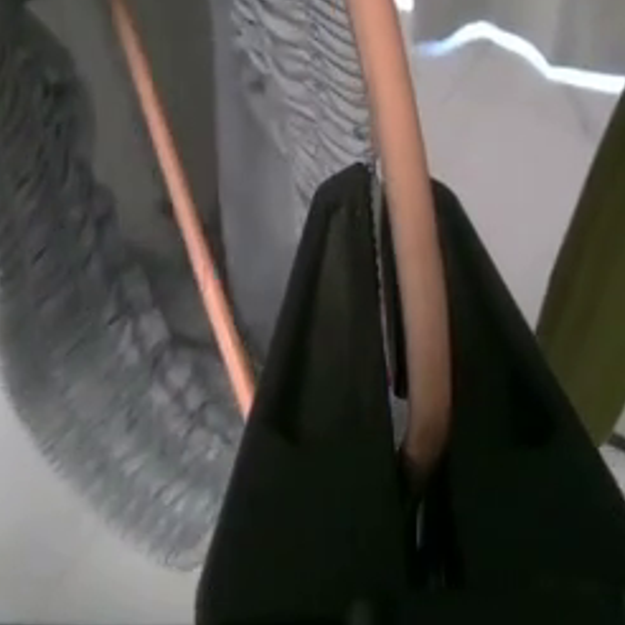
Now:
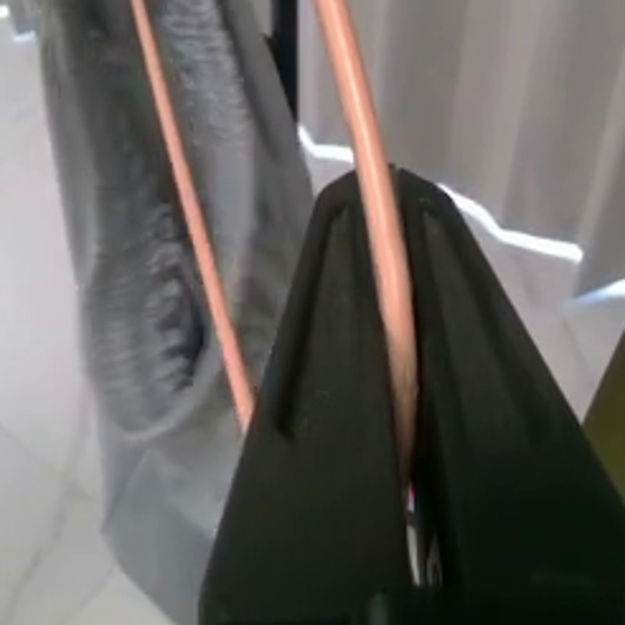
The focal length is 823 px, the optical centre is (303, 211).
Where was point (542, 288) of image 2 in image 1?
[596, 118]
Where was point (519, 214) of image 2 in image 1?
[570, 50]
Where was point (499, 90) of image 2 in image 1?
out of view
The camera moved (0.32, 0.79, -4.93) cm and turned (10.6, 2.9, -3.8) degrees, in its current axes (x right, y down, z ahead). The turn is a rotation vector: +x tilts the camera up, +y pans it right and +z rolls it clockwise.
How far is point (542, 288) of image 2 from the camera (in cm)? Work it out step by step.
Match in image 1: (596, 118)
Lens distortion: small
With the camera's turn undone = (596, 118) rotated by (-10.6, -2.9, 3.8) degrees = (550, 289)
Shift in x = 550 − 542 = 8 px, too small to triangulate
Estimated depth ≈ 145.4 cm
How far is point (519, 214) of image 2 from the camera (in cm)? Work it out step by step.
Match in image 1: (570, 50)
Lens distortion: small
With the camera's turn undone = (570, 50) rotated by (-10.6, -2.9, 3.8) degrees = (525, 221)
Shift in y = 221 − 214 = 7 px, too small to triangulate
Estimated depth ≈ 150.5 cm
